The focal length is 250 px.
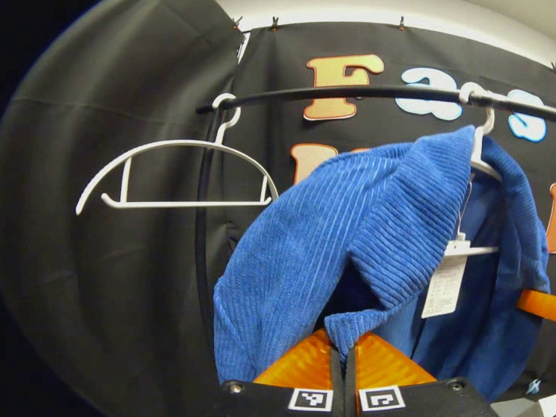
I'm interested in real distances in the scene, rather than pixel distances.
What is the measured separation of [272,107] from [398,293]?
84.6 centimetres

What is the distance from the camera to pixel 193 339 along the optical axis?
2.366ft

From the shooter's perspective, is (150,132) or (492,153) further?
(150,132)

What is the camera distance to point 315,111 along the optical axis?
0.742 meters

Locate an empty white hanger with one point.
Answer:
(171, 178)

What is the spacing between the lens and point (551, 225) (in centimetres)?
39.3

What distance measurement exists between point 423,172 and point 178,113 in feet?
2.417

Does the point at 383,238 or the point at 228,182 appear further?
the point at 228,182

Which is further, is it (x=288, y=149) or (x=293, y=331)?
(x=288, y=149)

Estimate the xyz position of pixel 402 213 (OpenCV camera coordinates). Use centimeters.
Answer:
(6.6, 0.3, 11.6)

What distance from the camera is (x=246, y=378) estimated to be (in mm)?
114

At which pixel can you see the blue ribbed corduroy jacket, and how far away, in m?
(315, 239), 0.127 m

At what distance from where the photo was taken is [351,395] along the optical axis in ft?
0.199

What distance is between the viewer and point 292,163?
2.602 feet

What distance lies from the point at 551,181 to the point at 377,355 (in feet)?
2.880

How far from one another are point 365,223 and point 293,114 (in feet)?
2.479

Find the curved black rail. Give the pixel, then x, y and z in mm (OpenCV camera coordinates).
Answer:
[340, 91], at (60, -148, 234)

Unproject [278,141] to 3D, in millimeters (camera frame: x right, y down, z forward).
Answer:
(-6, -258, 808)

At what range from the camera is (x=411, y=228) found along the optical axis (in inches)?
4.43

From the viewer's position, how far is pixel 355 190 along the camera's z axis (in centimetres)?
13.2

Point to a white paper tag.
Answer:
(443, 288)
